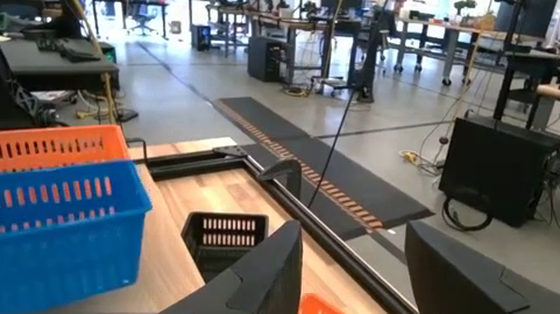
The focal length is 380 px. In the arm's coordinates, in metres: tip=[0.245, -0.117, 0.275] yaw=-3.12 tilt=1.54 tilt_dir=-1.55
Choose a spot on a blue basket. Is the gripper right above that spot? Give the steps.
Blue basket: at (44, 272)
Spot straight below the gripper: below the image
Error right in the image ≈ -0.181 m
Error up in the image ≈ 0.104 m
Image right, in the arm's axes = (cos(yaw), sin(yaw)) = (cos(-3.12), sin(-3.12)) = (-1.000, -0.022)
Image up, in the arm's axes = (-sin(yaw), cos(yaw)) = (0.022, -1.000)
Move = error right × image right + error up × image up = -0.181 × (-1.000, -0.022) + 0.104 × (0.022, -1.000) = (0.183, -0.100) m
Target = tip + move = (0.245, -0.117) + (0.183, -0.100) = (0.428, -0.217) m
Distance to move = √(0.183² + (-0.100)²) = 0.209 m
Lined up (within 0.02 m)? 0.209 ≥ 0.02, so no
